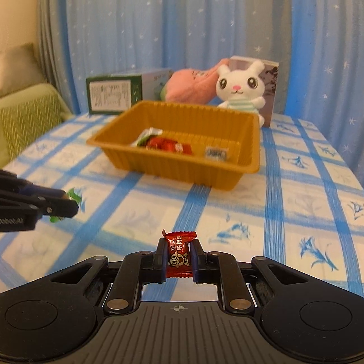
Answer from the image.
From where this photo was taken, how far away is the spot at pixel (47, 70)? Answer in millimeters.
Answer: About 1161 millimetres.
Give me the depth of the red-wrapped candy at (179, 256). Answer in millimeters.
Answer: About 125 millimetres.
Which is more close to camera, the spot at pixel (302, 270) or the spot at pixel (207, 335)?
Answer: The spot at pixel (207, 335).
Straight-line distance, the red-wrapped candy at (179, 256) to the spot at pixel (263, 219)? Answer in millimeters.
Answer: About 187 millimetres.
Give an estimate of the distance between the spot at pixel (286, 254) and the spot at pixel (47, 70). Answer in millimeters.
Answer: About 1732 millimetres.
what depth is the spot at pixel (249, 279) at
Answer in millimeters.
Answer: About 81 millimetres.
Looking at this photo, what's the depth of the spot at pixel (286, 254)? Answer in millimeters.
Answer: About 223 millimetres.
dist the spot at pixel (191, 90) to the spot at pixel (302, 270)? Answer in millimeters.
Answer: About 526 millimetres.
